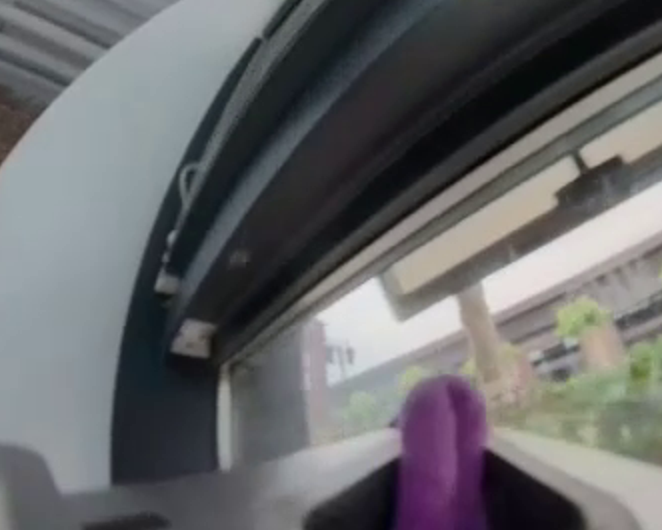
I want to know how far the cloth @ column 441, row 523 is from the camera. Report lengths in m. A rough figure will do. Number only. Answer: 0.06
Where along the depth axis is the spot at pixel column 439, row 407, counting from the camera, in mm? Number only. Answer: 81
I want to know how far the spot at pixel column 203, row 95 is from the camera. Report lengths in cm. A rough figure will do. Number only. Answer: 62
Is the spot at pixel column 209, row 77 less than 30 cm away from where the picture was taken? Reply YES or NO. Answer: NO
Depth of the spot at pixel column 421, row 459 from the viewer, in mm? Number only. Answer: 74
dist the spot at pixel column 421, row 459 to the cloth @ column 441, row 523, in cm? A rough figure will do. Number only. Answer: 2
